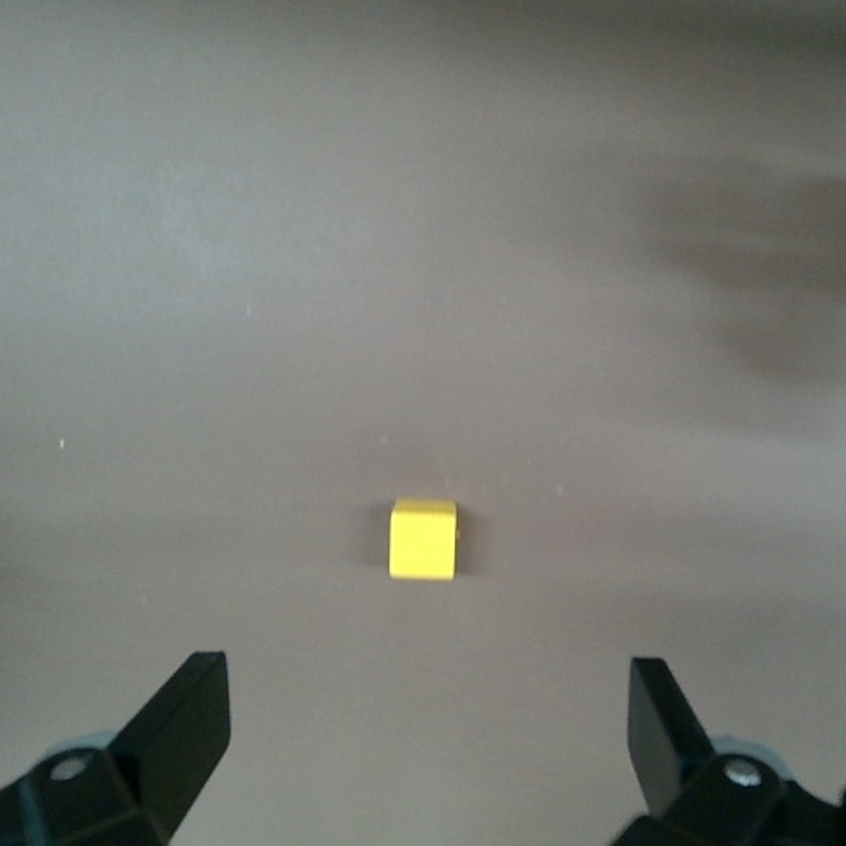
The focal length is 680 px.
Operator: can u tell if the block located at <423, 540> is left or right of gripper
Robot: left
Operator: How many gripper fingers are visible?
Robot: Two.
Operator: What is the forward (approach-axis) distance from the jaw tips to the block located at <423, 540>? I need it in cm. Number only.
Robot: 35.2
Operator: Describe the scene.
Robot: A small yellow block sits alone on a plain greyish surface. Two black gripper fingers reach in from the bottom corners, and a soft dark shadow falls on the right side.
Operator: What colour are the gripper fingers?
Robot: Black.
